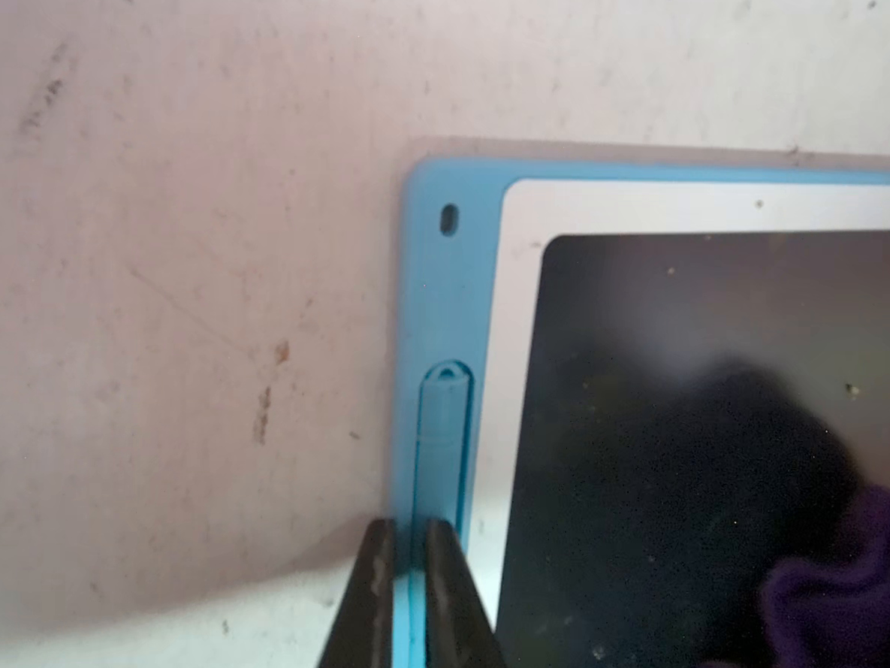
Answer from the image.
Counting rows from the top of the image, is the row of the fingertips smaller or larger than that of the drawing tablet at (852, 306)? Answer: The row number is larger for the fingertips.
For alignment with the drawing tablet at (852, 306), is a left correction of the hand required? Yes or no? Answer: no
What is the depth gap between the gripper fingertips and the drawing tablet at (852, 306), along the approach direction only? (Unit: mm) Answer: 28 millimetres or so.
